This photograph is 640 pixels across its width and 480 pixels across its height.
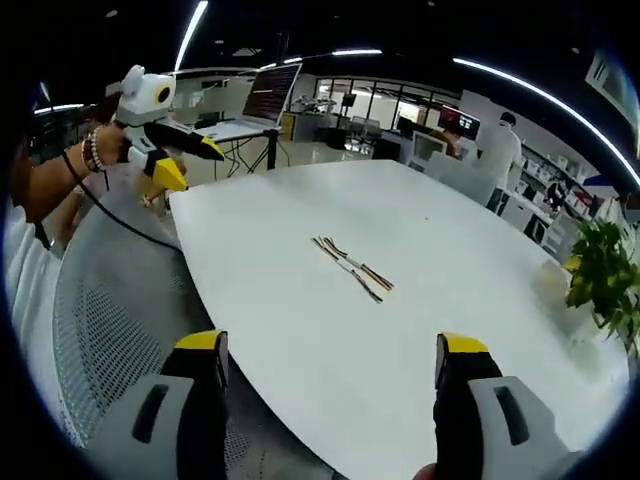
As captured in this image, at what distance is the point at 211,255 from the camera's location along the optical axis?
1.083ft

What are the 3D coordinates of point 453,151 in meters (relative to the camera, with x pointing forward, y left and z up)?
(1.882, -1.392, 1.019)

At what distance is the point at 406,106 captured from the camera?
178.33 inches

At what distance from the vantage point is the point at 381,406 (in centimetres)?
18.1

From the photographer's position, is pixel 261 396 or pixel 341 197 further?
pixel 341 197

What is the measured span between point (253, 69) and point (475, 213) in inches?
238.82

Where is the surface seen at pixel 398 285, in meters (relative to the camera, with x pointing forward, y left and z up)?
(0.345, -0.122, -0.072)

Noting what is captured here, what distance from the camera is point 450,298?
1.094 feet

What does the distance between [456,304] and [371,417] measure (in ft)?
0.84

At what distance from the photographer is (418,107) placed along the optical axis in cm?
435.1

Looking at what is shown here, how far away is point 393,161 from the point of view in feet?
3.91

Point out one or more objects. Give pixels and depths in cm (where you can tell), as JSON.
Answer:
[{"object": "cables", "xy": [369, 271]}, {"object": "stand", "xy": [272, 148], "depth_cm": 83.8}, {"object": "grey mesh chair", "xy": [110, 299]}]

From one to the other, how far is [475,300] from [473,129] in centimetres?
354.3

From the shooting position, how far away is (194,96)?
3.56 metres

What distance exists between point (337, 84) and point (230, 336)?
271.67 inches

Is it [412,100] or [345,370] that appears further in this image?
[412,100]

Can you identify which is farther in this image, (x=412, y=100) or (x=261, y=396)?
(x=412, y=100)

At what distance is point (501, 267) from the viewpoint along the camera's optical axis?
449mm
